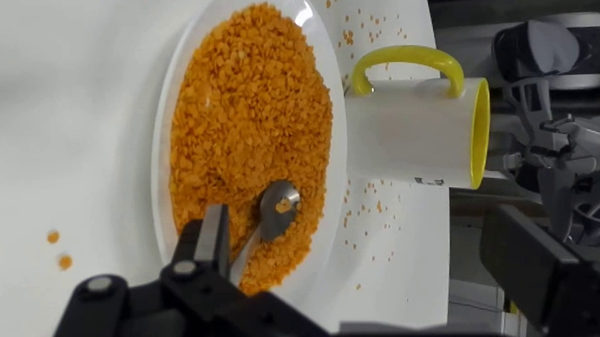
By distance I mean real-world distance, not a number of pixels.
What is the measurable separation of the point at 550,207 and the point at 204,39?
1461 mm

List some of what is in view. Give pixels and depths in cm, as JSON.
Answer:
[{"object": "white plate", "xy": [162, 156], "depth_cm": 17.2}, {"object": "metal spoon", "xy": [280, 206], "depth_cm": 25.1}, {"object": "upright white mug", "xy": [411, 129], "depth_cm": 33.3}]

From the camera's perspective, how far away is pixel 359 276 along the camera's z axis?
425 millimetres

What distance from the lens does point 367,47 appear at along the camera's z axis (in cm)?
40.7

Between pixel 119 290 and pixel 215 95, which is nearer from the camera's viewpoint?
pixel 119 290

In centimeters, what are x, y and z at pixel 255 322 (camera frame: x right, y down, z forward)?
(-0.9, 3.0, 9.1)

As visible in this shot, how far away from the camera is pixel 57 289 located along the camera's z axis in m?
0.15

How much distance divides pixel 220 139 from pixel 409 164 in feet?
0.58

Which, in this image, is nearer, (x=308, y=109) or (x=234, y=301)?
(x=234, y=301)

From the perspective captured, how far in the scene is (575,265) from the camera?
0.392 ft

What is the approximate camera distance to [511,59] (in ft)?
4.64

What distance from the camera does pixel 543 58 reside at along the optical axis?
4.700ft

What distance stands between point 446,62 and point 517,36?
50.06 inches

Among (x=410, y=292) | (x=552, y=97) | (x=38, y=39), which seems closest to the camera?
(x=38, y=39)

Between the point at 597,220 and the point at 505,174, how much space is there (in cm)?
54.4

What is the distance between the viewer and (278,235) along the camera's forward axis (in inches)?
10.18

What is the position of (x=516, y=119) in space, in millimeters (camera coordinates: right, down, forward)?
(753, -171, 1694)

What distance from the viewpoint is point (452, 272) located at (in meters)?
2.24
